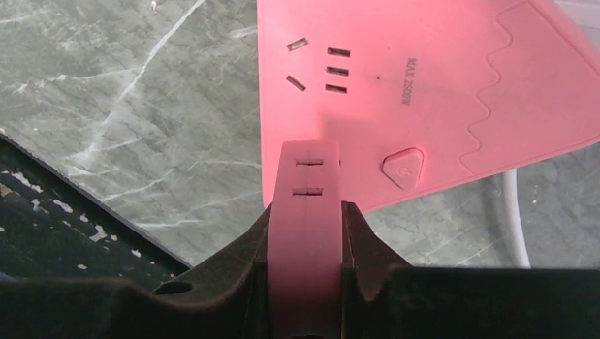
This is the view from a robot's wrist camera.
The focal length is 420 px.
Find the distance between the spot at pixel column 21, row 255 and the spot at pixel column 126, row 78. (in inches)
About 4.6 inches.
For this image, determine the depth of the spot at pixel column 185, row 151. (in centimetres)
About 19.7 centimetres.
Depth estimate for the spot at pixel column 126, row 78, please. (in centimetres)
About 17.6 centimetres.
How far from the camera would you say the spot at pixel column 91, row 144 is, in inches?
About 7.6 inches.
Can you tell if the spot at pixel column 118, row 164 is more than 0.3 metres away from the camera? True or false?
False.
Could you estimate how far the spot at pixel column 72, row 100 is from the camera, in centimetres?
About 18.0 centimetres.
